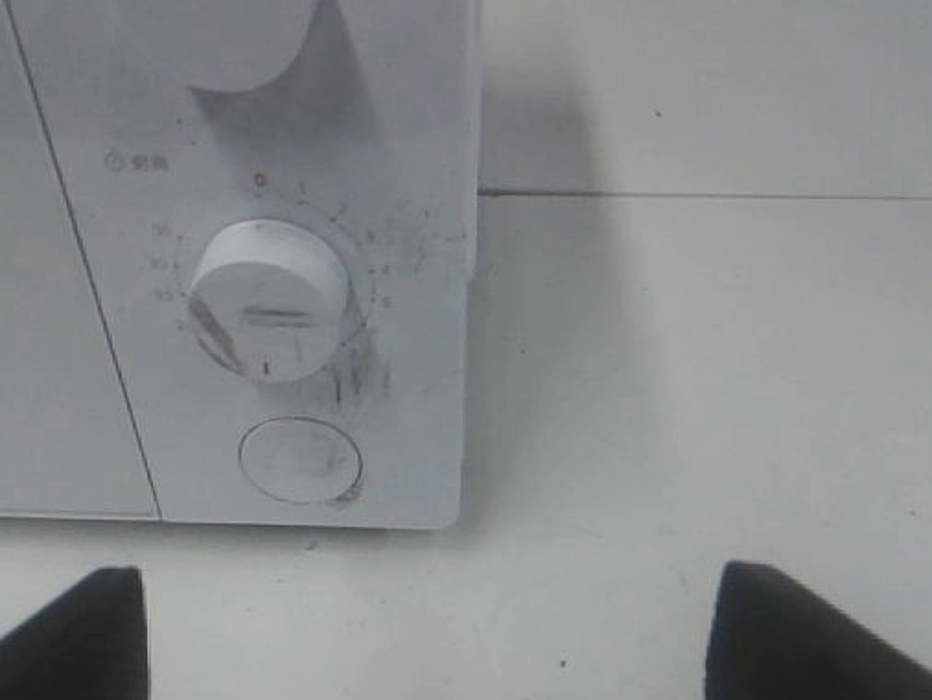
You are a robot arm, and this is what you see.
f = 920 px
(1) In gripper coordinates, how is the timer dial offset from the fingertips? [inches]
Solution: Left by 1.4 inches; up by 0.6 inches; forward by 4.3 inches.
